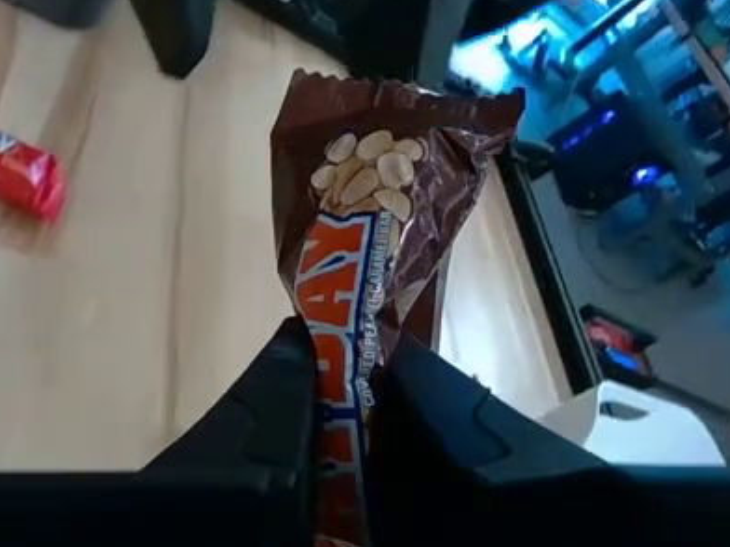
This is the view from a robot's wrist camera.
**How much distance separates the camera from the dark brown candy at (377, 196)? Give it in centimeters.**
9.2

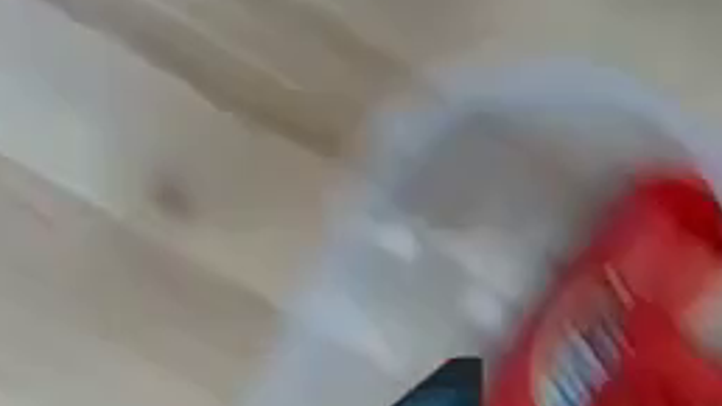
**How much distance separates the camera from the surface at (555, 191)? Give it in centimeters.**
19.5

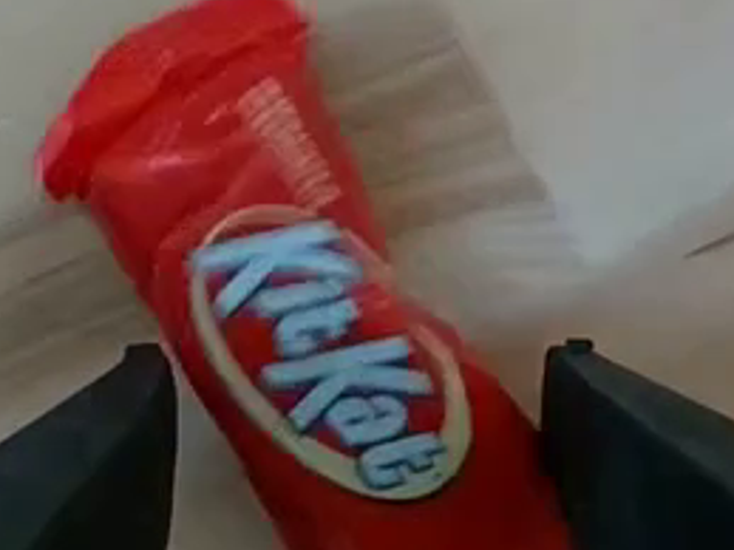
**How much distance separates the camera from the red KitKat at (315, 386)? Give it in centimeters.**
10.0

